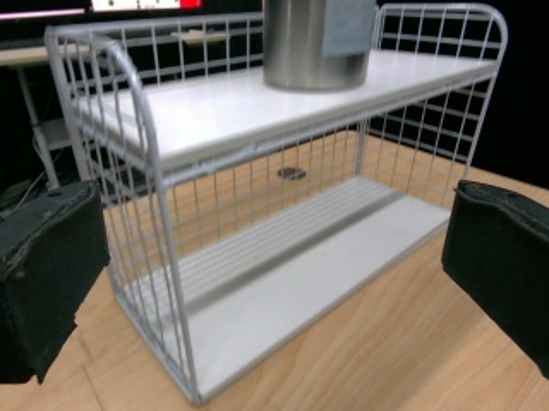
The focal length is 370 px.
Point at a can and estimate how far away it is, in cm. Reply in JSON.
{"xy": [314, 43], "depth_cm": 26.9}
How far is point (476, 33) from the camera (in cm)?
77.9
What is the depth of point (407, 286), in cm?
38.0
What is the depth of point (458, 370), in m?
0.297
